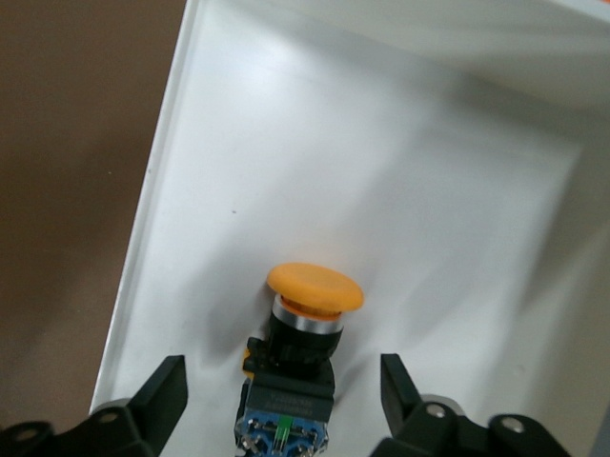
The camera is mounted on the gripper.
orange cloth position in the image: no orange cloth in this image
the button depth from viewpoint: 13.3 centimeters
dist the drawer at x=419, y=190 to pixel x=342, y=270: 4.9 centimeters
